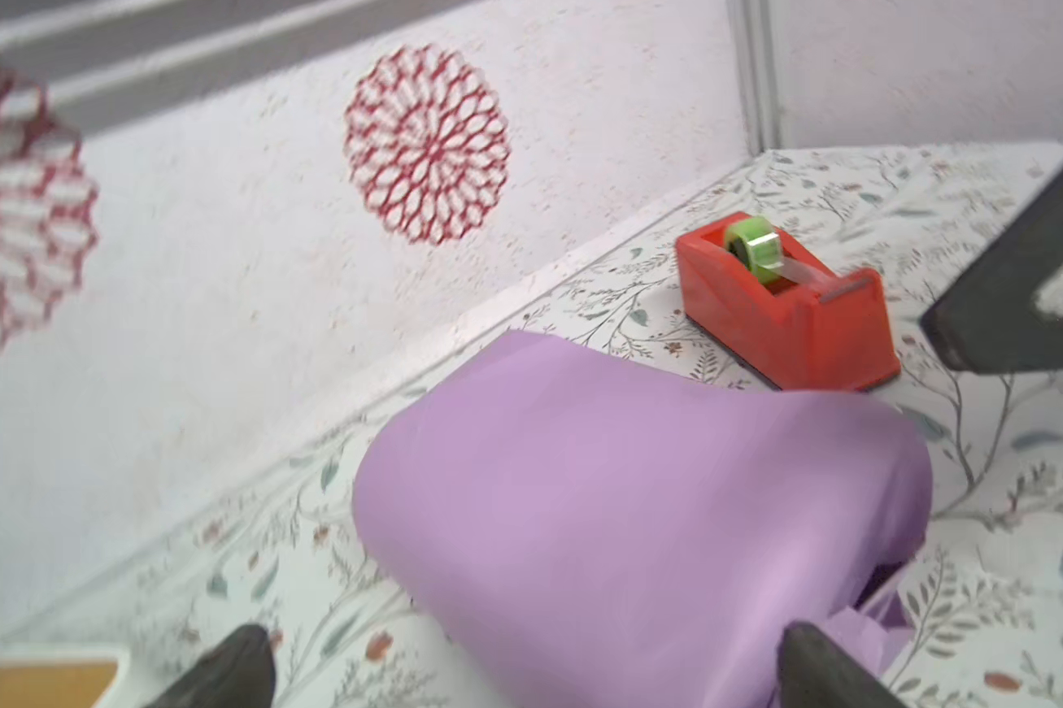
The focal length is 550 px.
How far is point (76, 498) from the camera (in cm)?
41.8
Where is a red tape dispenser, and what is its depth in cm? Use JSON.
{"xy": [785, 299], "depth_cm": 32.1}
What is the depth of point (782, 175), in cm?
61.1
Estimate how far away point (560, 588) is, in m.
0.184
